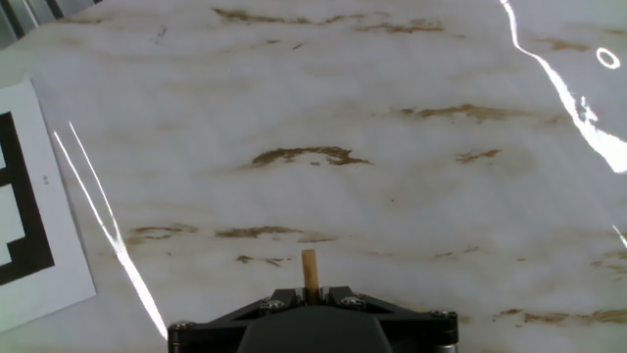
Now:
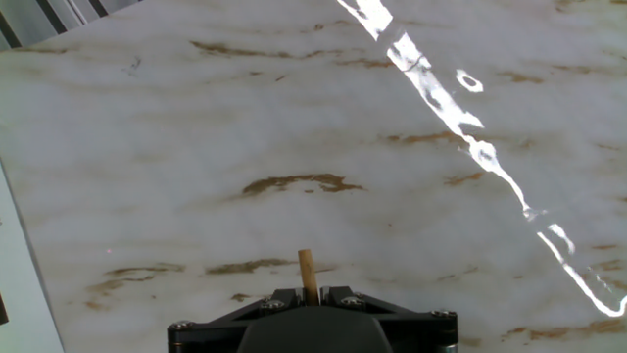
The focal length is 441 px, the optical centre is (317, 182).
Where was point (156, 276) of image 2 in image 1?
[172, 235]
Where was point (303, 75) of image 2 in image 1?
[320, 44]
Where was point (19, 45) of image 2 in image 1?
[61, 16]
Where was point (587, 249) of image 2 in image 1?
[602, 235]
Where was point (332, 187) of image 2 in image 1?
[338, 160]
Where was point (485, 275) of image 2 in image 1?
[485, 255]
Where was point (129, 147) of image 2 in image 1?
[153, 116]
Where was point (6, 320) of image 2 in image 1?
[52, 263]
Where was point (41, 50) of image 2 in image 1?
[77, 21]
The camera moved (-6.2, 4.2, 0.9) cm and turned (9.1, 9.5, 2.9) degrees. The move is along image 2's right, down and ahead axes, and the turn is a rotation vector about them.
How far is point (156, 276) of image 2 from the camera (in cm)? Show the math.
Same point in image 1: (172, 235)
Lens distortion: small
Corrected for the turn = (172, 235) rotated by (-9.1, -9.5, -2.9) degrees = (83, 325)
Parallax in x = 83 - 156 = -73 px
Pixels from centre = 83 - 317 = -234 px
Depth = (focal length × move right - pixels from centre × move ahead) / parallax = (441 × (-6.2) - (-234) × 0.9) / (-73) = (-2734.2 - (-210.6)) / (-73) = -2523.6 / (-73) = 34.6 cm
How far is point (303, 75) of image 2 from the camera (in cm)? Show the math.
Same point in image 1: (320, 44)
Lens distortion: small
Corrected for the turn = (320, 44) rotated by (-9.1, -9.5, -2.9) degrees = (242, 118)
Parallax in x = 242 - 303 = -61 px
Pixels from centre = 242 - 317 = -75 px
Depth = (focal length × move right - pixels from centre × move ahead) / parallax = (441 × (-6.2) - (-75) × 0.9) / (-61) = (-2734.2 - (-67.5)) / (-61) = -2666.7 / (-61) = 43.7 cm
